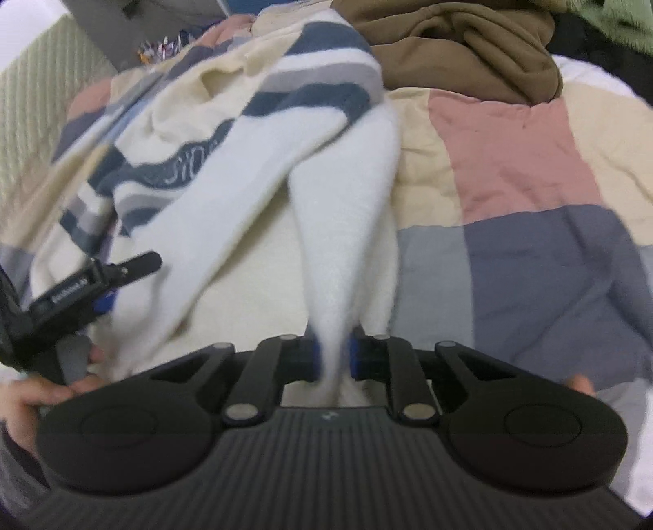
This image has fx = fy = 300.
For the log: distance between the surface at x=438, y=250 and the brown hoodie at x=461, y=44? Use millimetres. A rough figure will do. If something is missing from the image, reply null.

~303 millimeters

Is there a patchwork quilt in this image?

yes

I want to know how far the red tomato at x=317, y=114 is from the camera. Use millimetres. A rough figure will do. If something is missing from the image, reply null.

null

